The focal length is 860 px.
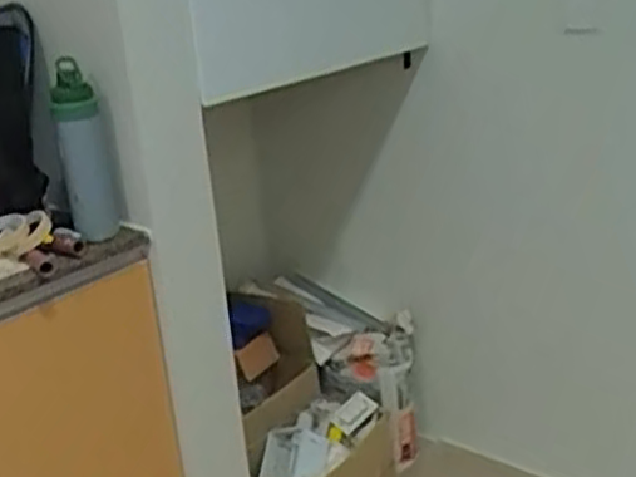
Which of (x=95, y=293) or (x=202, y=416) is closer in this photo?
(x=95, y=293)

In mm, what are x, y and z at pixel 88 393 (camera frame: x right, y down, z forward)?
(-339, 229, 1252)

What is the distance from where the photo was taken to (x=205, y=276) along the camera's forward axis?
147.0 cm

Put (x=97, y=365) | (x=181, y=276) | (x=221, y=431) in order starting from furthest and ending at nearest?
1. (x=221, y=431)
2. (x=181, y=276)
3. (x=97, y=365)

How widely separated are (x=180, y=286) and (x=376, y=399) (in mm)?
700

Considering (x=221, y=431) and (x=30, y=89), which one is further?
(x=221, y=431)

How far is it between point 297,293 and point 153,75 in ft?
3.091

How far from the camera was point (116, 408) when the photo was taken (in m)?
1.261

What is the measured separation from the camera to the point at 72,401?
4.088 feet

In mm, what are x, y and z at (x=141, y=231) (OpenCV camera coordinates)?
(-285, -11, 1368)

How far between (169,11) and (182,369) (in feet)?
2.022

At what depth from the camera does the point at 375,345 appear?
6.543ft

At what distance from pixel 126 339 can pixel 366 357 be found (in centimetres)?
84.3

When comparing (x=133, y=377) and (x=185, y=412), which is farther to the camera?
(x=185, y=412)

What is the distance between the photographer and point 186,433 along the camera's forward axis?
5.134ft

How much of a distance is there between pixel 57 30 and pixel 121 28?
0.376ft

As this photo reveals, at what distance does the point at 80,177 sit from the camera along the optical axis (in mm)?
1325

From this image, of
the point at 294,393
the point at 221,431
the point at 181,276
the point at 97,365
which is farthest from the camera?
the point at 294,393

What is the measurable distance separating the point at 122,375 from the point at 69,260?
0.189 m

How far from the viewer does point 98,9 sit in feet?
4.180

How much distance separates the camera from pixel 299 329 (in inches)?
79.28

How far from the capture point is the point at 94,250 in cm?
130.0

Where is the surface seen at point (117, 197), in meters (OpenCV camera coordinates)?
(-0.323, -0.066, 1.368)
